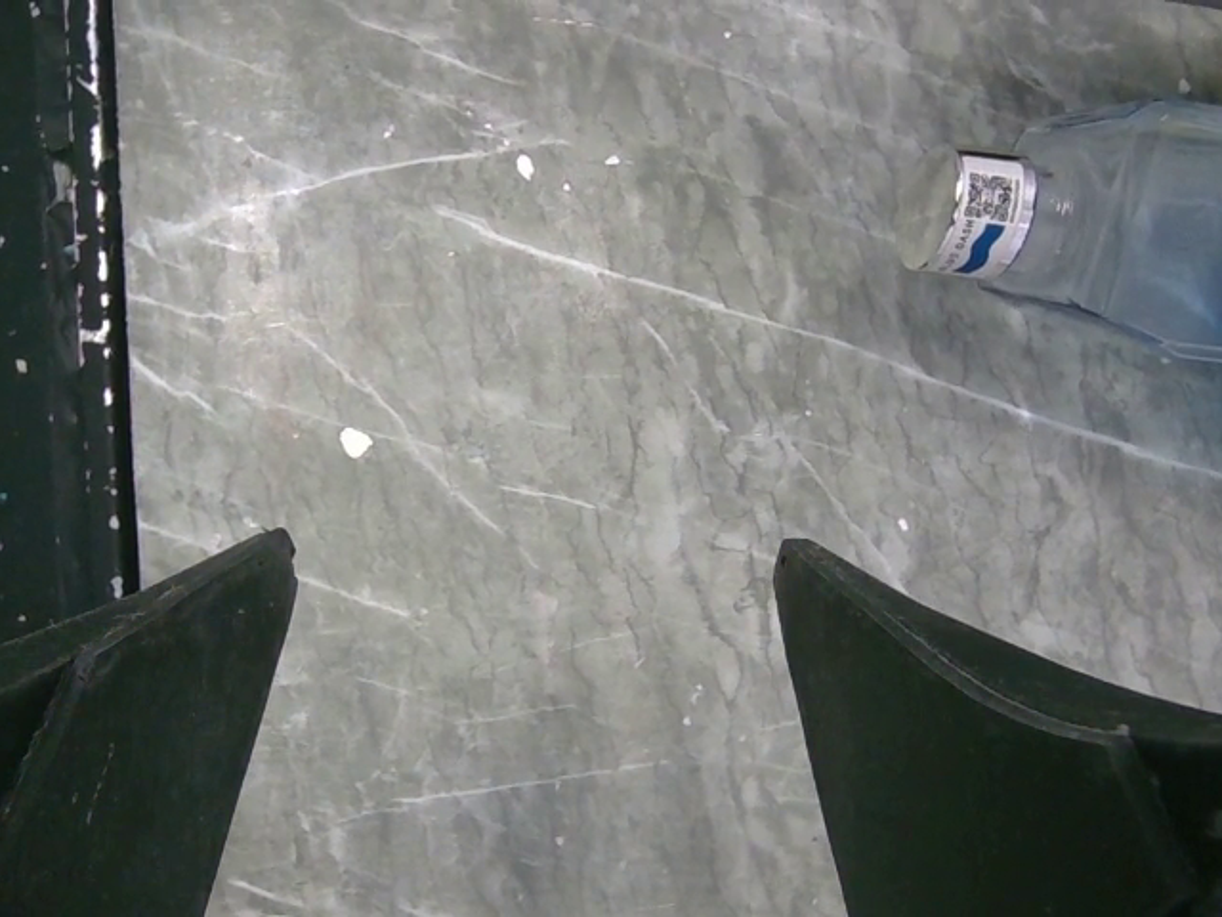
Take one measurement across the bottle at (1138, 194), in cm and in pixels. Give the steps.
Real size ≈ 5.4 cm
Edges: (1121, 327), (1150, 102)
Apparent size = sqrt((1150 - 1121)^2 + (327 - 102)^2) = 227 px
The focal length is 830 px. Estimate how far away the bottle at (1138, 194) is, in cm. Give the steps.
Depth = focal length * real size / apparent size = 830 * 5.4 / 227 = 19.7 cm
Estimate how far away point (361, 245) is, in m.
0.272
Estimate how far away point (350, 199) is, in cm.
27.3
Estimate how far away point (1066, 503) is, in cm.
27.5
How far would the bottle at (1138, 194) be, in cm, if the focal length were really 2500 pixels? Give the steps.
Depth = focal length * real size / apparent size = 2500 * 5.4 / 227 = 59.5 cm
